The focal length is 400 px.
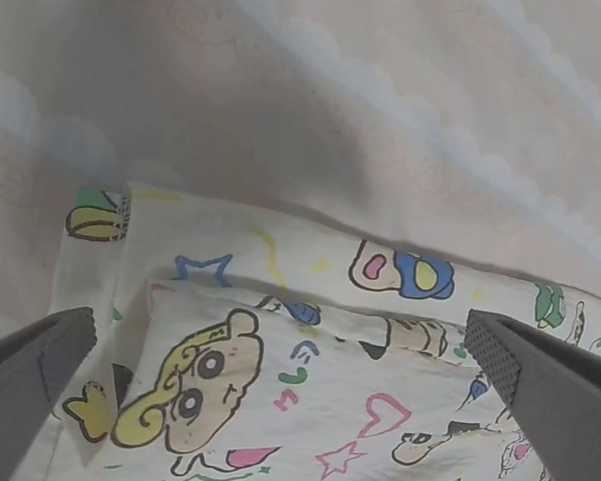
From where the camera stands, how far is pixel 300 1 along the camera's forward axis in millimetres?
126

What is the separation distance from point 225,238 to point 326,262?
38mm

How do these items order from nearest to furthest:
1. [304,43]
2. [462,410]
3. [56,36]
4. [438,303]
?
[56,36] → [304,43] → [438,303] → [462,410]

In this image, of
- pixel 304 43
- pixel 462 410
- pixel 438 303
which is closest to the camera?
pixel 304 43

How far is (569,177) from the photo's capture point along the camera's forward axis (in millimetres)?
218

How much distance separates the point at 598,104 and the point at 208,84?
0.814 feet

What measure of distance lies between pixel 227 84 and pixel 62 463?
0.499 feet

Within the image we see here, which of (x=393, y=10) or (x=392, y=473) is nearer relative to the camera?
(x=393, y=10)

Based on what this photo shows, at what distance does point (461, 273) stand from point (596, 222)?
154 mm

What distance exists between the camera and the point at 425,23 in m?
0.15

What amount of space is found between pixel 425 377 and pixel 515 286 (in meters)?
0.07

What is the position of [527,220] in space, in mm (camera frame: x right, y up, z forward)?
(128, 5, 209)

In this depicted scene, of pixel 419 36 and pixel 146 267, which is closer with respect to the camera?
pixel 146 267

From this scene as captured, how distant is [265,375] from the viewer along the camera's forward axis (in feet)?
0.45

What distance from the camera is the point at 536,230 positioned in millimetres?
216

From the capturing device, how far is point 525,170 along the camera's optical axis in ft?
0.65

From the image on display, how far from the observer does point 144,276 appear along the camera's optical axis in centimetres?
12.1

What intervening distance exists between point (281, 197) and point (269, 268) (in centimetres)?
2.7

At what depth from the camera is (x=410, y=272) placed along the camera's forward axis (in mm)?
161

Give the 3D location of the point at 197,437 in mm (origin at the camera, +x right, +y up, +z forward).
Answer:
(-33, -68, 131)

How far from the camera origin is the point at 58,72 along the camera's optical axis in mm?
105

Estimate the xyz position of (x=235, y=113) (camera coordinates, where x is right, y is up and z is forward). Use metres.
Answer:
(-0.023, 0.044, 0.131)

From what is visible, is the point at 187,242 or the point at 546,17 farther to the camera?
the point at 546,17
